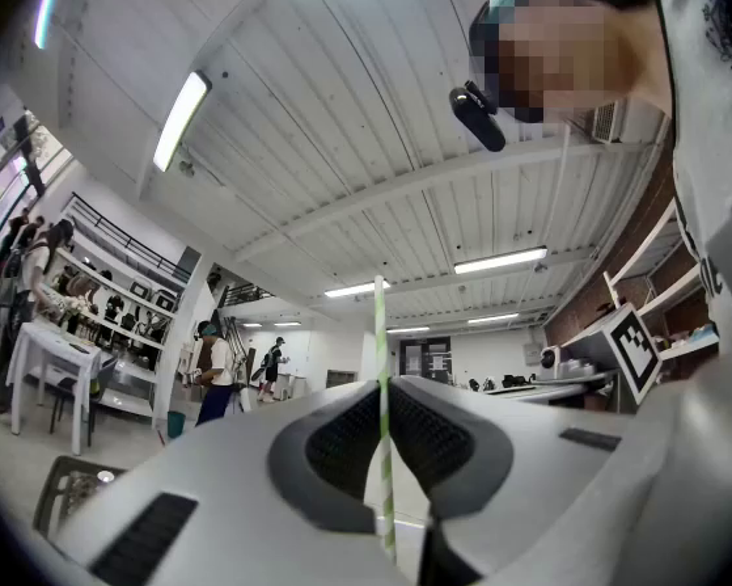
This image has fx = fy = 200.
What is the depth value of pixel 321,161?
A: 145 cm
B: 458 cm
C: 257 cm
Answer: A: 145 cm
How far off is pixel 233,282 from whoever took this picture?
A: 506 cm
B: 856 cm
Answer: A: 506 cm
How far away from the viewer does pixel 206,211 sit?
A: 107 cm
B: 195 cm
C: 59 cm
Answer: B: 195 cm
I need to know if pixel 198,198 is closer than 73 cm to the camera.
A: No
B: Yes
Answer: A: No
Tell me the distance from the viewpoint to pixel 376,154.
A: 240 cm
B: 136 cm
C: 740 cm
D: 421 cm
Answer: B: 136 cm
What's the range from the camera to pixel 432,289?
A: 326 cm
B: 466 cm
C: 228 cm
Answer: A: 326 cm
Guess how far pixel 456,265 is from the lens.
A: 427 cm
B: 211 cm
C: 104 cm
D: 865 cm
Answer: B: 211 cm
